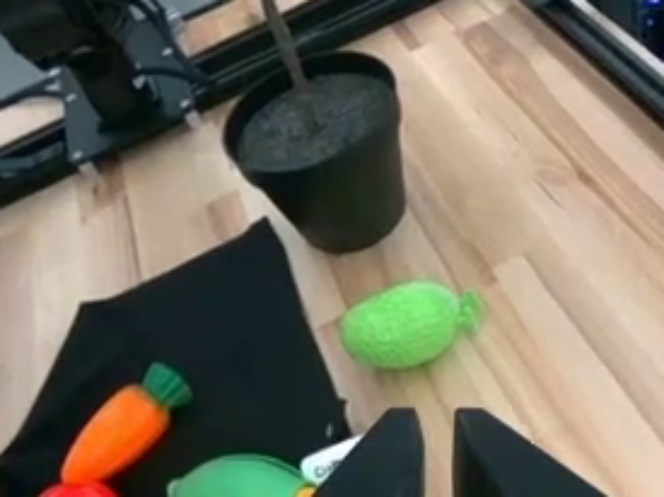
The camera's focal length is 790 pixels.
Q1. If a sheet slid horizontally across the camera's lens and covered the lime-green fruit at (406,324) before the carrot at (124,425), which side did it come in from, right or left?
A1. Right.

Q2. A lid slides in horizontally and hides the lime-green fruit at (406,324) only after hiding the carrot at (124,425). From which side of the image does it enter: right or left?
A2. Left.

